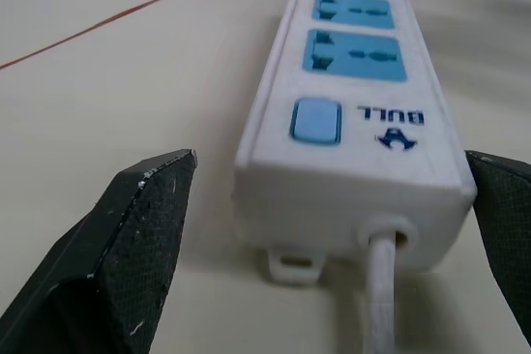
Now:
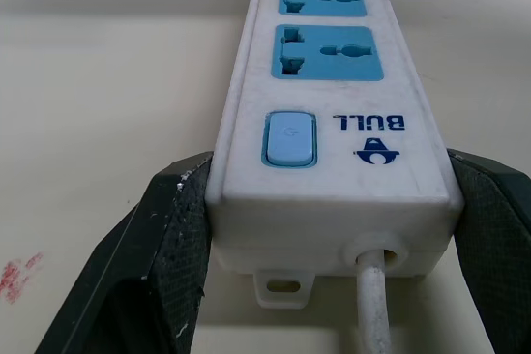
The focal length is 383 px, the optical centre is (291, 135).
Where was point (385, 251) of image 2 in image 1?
on the gripper
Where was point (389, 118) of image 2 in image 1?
moved
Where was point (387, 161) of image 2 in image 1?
moved
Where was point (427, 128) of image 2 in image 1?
moved
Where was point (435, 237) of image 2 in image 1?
on the gripper
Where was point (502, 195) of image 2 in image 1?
on the gripper
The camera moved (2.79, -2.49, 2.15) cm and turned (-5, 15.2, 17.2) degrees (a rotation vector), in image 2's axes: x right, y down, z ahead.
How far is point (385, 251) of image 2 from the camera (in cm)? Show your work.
Same point in image 1: it moves with the camera, so can't triangulate
Estimated depth ≈ 9.2 cm
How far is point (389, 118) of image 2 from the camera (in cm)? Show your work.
Same point in image 1: it moved, so can't triangulate
Estimated depth ≈ 9.6 cm
